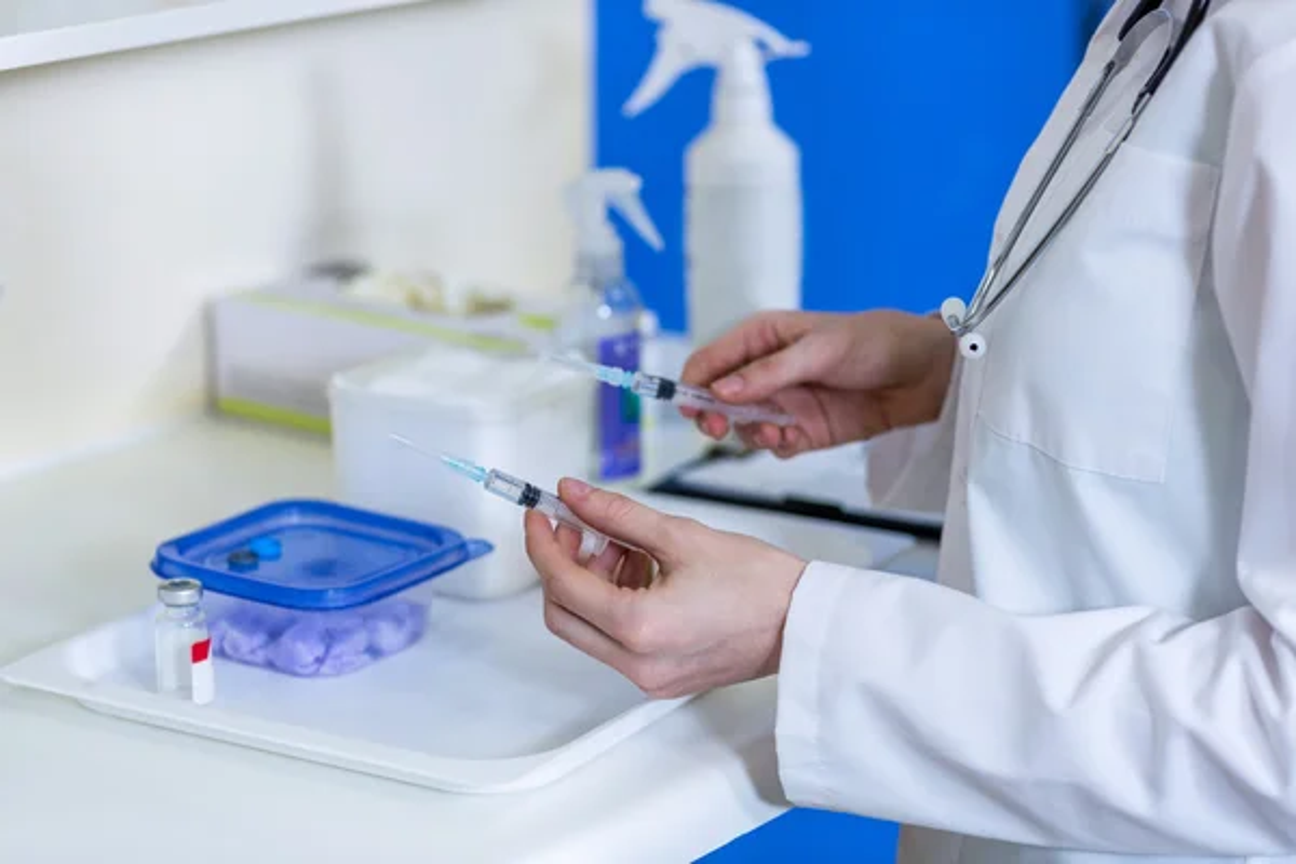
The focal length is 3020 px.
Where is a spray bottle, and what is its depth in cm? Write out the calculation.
Position in the image: (610, 312)
Opposite edges: (603, 169), (618, 482)
Span in pixels = sqrt((618 - 603)^2 + (482 - 169)^2) = 313 px
True span: about 17.8 cm
Depth = focal length * true span / span in pixels = 3020 * 17.8 / 313 = 171.7 cm
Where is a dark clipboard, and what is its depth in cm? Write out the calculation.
Position in the image: (795, 502)
Opposite edges: (662, 480), (940, 532)
Span in pixels = sqrt((940 - 662)^2 + (532 - 480)^2) = 283 px
True span: about 15.3 cm
Depth = focal length * true span / span in pixels = 3020 * 15.3 / 283 = 163.3 cm
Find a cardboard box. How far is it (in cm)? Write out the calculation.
Position in the image: (333, 342)
Opposite edges: (212, 359), (558, 312)
Span in pixels = sqrt((558 - 212)^2 + (359 - 312)^2) = 349 px
True span: about 20.7 cm
Depth = focal length * true span / span in pixels = 3020 * 20.7 / 349 = 179.1 cm
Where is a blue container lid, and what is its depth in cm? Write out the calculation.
Position in the image: (316, 554)
Opposite edges: (156, 558), (489, 549)
Span in pixels = sqrt((489 - 156)^2 + (558 - 549)^2) = 333 px
True span: about 16.3 cm
Depth = focal length * true span / span in pixels = 3020 * 16.3 / 333 = 147.8 cm
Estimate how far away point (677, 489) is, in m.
1.695
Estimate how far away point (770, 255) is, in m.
1.785
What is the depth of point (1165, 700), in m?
1.253
